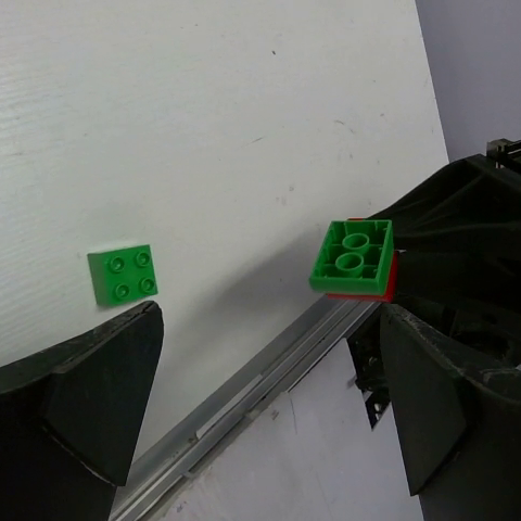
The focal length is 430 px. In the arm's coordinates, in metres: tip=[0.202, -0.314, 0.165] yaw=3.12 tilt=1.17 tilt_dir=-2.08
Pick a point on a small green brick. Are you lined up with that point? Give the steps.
Small green brick: pixel (122, 275)
Spot straight below the gripper: (86, 303)
Error right in the picture ≈ 0.012 m
Error up in the picture ≈ 0.017 m
Picture right, in the arm's axes = (cos(yaw), sin(yaw)) = (cos(3.12), sin(3.12)) = (-1.000, 0.022)
Picture up, in the arm's axes = (-sin(yaw), cos(yaw)) = (-0.022, -1.000)
Move = error right × picture right + error up × picture up = 0.012 × (-1.000, 0.022) + 0.017 × (-0.022, -1.000) = (-0.012, -0.017) m
Goal = tip + move = (0.202, -0.314) + (-0.012, -0.017) = (0.190, -0.331) m
Distance to move = √((-0.012)² + (-0.017)²) = 0.021 m
Lined up (within 0.02 m)? 0.021 ≥ 0.02, so no
